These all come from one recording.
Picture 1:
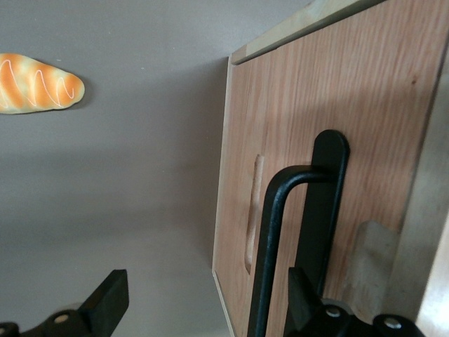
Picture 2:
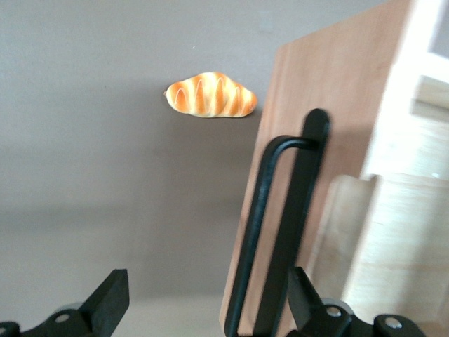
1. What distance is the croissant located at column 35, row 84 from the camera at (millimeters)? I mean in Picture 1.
299
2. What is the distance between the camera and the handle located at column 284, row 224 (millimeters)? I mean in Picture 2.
194
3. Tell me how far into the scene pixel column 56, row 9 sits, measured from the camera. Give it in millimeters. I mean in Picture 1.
314
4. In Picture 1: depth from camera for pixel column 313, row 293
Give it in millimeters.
118
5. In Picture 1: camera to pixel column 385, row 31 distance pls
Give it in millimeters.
114
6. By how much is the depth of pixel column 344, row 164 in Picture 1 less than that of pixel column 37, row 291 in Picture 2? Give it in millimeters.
273
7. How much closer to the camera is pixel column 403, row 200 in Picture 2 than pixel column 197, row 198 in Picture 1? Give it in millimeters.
127
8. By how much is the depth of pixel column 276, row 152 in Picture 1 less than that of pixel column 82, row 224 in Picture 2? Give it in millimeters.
185
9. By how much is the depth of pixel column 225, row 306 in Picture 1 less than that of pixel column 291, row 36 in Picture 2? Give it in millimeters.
65
